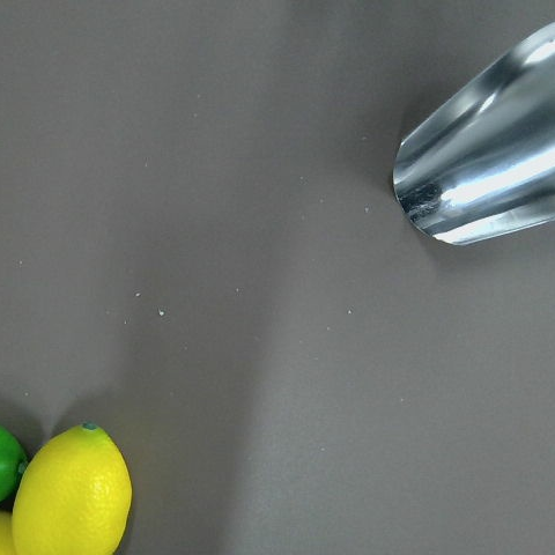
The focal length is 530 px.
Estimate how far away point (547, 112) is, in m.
0.292
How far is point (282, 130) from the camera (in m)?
0.329
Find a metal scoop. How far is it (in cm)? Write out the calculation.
Position in the image: (511, 152)
Edges: (489, 65), (534, 225)
Apparent span = sqrt((534 - 489)^2 + (225 - 65)^2) = 166 px
True span ≈ 9.3 cm
Distance = focal length * true span / apparent span = 530 * 9.3 / 166 = 29.7 cm
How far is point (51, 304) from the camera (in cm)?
35.4
